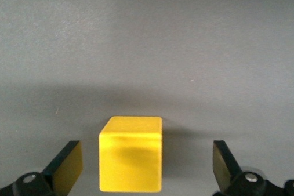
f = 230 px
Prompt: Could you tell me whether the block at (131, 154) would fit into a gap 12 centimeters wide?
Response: Yes.

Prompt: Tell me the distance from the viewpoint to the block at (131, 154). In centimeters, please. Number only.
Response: 17.5

